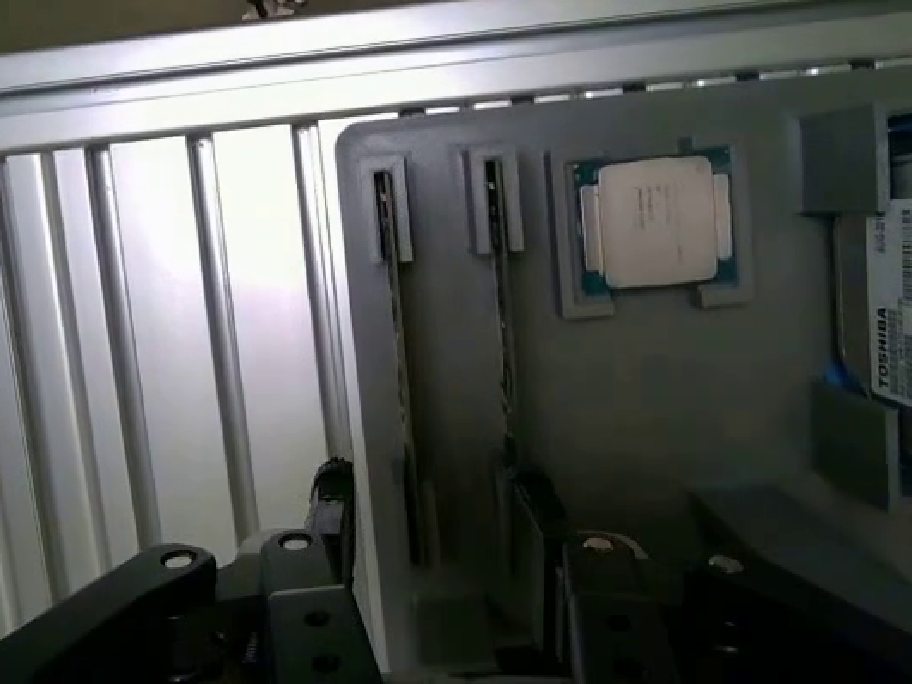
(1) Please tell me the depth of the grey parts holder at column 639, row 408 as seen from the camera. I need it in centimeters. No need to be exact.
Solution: 24 cm
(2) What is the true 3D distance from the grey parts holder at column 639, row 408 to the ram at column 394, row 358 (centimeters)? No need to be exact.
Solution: 9 cm
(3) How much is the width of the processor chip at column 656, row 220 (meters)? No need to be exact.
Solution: 0.05 m
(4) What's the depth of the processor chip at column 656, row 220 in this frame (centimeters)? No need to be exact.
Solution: 22 cm
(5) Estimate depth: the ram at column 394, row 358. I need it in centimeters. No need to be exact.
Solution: 24 cm
